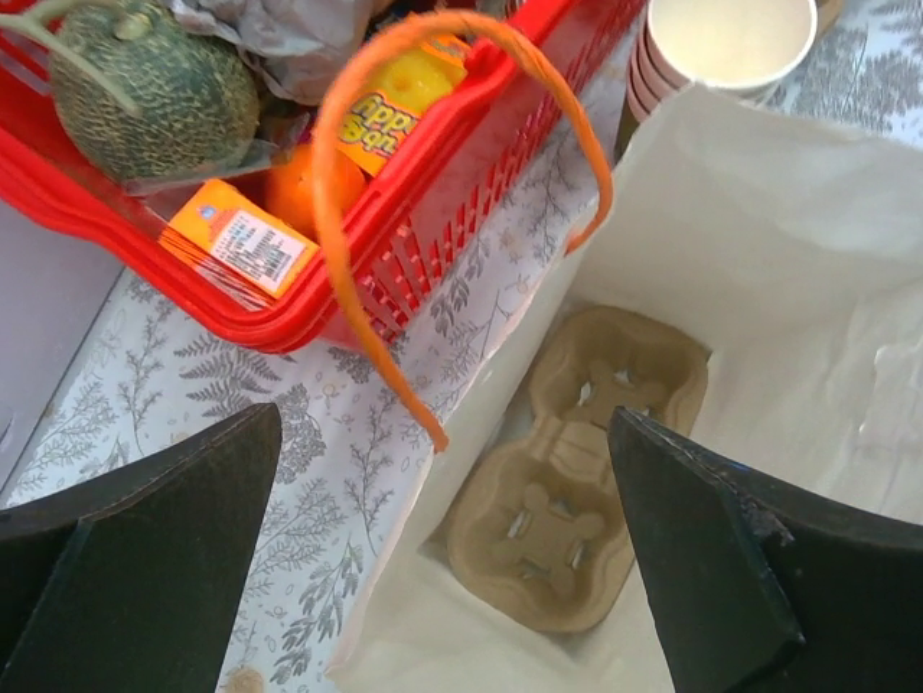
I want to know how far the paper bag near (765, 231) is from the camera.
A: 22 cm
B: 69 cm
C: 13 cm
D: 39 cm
A
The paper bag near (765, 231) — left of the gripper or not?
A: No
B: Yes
A
